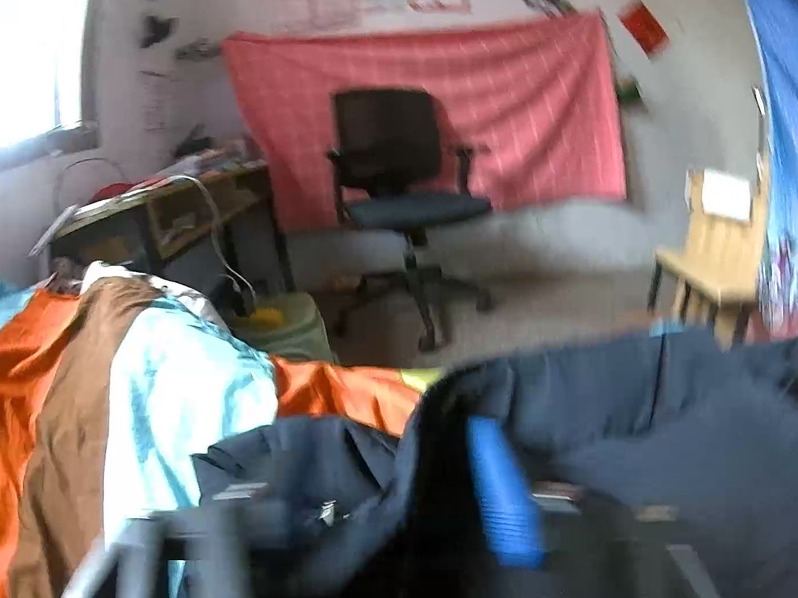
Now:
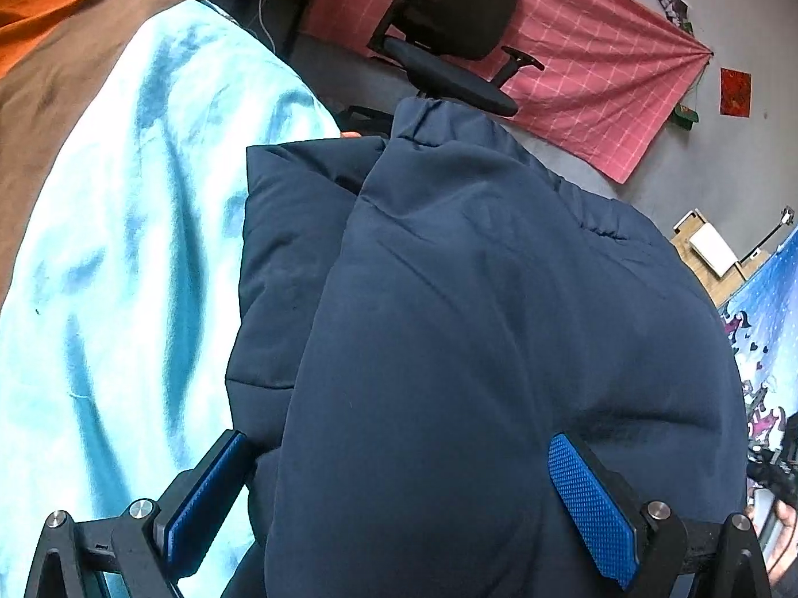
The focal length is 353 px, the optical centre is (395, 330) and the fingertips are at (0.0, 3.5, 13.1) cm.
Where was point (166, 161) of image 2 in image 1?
[167, 482]
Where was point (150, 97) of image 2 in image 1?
[140, 436]
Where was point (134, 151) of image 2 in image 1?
[144, 483]
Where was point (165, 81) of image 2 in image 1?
[145, 415]
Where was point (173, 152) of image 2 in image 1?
[170, 472]
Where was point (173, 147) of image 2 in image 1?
[168, 468]
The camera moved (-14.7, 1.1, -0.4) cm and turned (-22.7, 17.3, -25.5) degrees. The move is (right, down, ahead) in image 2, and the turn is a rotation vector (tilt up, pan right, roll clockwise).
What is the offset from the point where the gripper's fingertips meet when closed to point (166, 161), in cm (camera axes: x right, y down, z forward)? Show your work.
In image 1: (167, 482)
Lens distortion: too large to triangulate
Depth ≈ 14.4 cm
Right of the camera ≈ -12.3 cm
Down from the camera ≈ -9.1 cm
Offset = (right, down, depth) − fingertips = (-12.3, -9.1, 14.4) − (0.0, 3.5, 13.1) = (-12.3, -12.6, 1.3) cm
Between the fingers? no
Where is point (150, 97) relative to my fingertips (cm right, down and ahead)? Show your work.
In image 1: (140, 436)
Lens distortion: too large to triangulate
Depth ≈ 14.3 cm
Right of the camera ≈ -15.3 cm
Down from the camera ≈ -14.5 cm
Offset = (right, down, depth) − fingertips = (-15.3, -14.5, 14.3) − (0.0, 3.5, 13.1) = (-15.3, -18.0, 1.2) cm
Between the fingers? no
